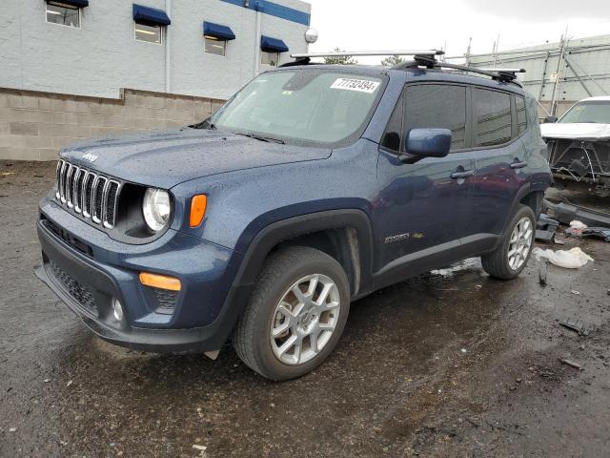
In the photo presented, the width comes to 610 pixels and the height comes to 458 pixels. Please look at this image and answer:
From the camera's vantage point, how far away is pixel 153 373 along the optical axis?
2805 millimetres

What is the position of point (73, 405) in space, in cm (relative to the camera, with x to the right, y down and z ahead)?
(-122, 93, 248)

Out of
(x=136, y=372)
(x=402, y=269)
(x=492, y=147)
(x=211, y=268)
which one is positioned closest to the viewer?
(x=211, y=268)

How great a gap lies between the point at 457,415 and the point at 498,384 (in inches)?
19.6

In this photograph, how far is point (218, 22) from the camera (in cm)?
1570

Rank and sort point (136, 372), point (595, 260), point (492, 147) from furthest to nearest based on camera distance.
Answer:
point (595, 260) → point (492, 147) → point (136, 372)

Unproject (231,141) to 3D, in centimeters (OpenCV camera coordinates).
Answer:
(-46, -55, 295)

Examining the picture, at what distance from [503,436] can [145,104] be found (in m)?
10.3

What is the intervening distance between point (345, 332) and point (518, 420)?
4.22 ft

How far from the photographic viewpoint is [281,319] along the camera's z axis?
2.70 meters

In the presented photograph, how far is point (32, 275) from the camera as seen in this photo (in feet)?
13.5

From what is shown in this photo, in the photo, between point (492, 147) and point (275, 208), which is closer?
point (275, 208)

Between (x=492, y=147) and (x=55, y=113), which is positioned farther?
(x=55, y=113)

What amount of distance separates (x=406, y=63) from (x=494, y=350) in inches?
85.1

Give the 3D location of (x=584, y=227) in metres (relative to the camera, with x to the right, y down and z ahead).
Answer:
(4.21, -0.02, 7.10)

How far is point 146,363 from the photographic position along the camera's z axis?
290cm

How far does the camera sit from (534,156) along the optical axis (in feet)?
15.1

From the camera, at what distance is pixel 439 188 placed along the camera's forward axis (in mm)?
3391

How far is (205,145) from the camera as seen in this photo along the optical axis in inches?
110

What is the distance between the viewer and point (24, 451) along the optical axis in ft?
7.04

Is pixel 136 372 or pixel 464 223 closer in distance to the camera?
pixel 136 372

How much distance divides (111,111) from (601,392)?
1013cm

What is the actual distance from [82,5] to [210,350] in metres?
12.7
